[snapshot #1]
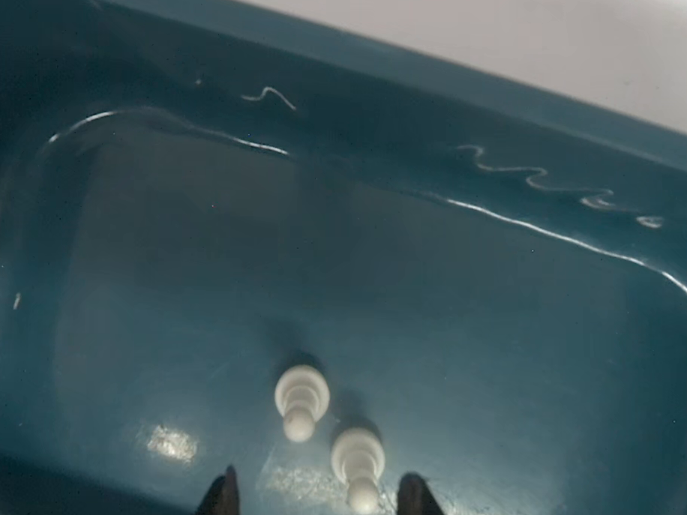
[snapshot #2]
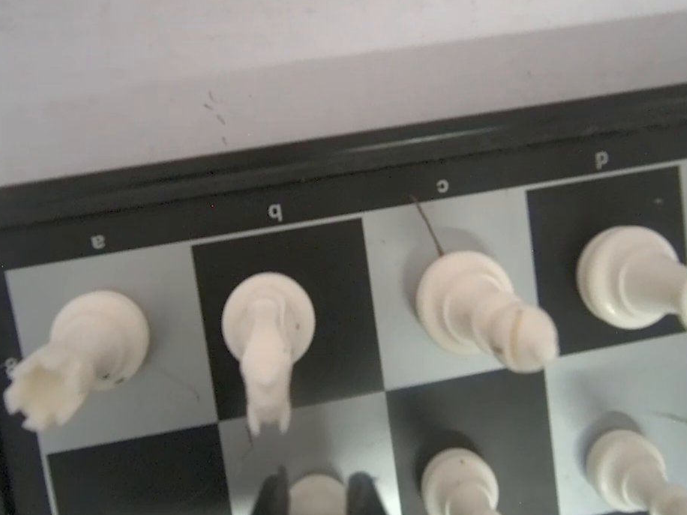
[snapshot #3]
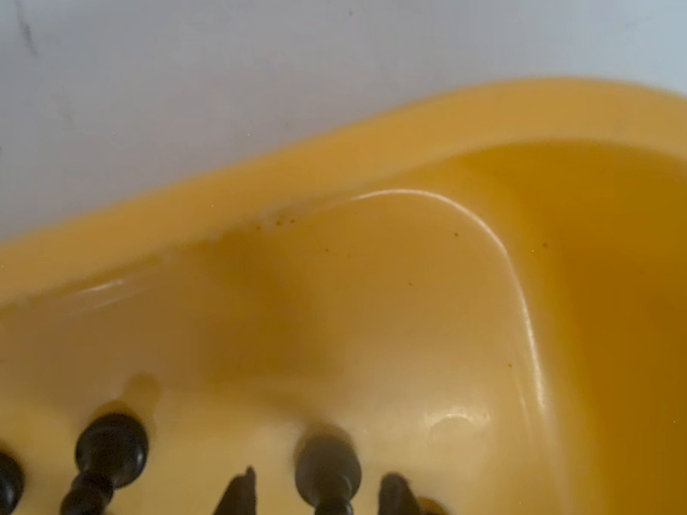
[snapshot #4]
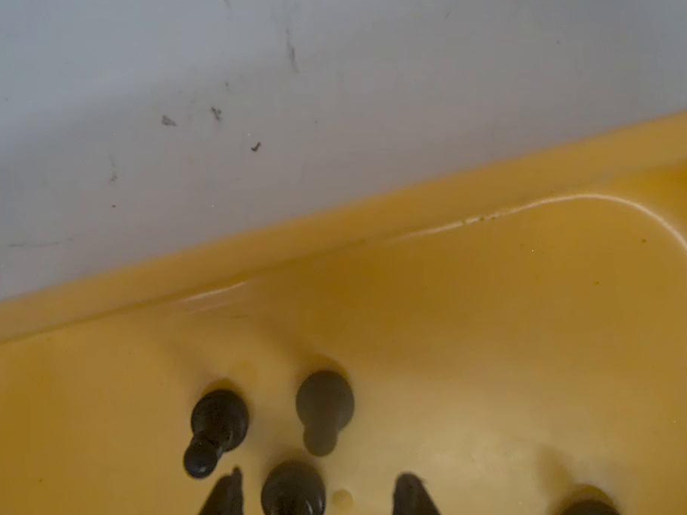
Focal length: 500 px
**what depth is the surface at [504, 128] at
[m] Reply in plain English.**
Its depth is about 0.131m.

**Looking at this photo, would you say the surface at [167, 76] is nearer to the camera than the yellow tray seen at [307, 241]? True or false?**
False.

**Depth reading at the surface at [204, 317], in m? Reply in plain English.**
The camera is 0.139m from the surface at [204, 317].

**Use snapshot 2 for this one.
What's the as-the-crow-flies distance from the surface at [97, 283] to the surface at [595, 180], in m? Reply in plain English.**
Estimated: 0.106m.

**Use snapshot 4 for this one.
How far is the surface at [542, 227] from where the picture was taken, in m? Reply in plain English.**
It's 0.133m away.

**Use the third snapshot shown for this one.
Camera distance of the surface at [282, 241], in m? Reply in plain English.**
I'd say 0.113m.

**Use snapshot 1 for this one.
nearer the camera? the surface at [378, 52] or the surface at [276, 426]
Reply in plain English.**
The closer one is the surface at [378, 52].

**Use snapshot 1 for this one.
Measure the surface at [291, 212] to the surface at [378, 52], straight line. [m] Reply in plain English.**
Around 0.071m, point to point.

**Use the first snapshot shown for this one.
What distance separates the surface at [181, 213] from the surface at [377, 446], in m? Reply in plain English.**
I get 0.088m.

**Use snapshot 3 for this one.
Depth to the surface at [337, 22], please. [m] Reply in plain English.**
I'd say 0.106m.

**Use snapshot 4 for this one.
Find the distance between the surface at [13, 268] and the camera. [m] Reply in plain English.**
I'd say 0.140m.

